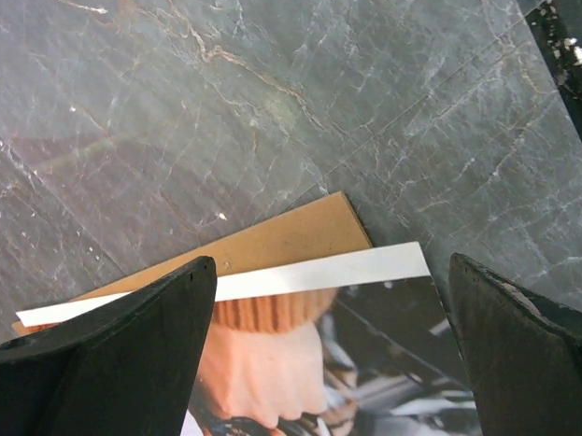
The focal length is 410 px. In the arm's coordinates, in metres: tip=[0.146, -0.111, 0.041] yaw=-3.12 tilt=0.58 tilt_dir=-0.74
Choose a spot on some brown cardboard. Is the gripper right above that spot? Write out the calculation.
Brown cardboard: pixel (317, 231)
Spot straight below the gripper: (364, 221)
Gap right in the picture ~ -0.023 m
Gap up in the picture ~ -0.010 m
Picture right, in the arm's axes = (cos(yaw), sin(yaw)) = (cos(-3.12), sin(-3.12)) = (-1.000, -0.022)
Picture up, in the arm's axes = (-sin(yaw), cos(yaw)) = (0.022, -1.000)
Move = gap right * picture right + gap up * picture up = -0.023 * (-1.000, -0.022) + (-0.010) * (0.022, -1.000) = (0.023, 0.011) m
Target = tip + move = (0.146, -0.111) + (0.023, 0.011) = (0.169, -0.100) m
Length of the move = sqrt(0.023**2 + 0.011**2) = 0.025 m
Lined up (within 0.02 m)? 0.025 >= 0.02, so no
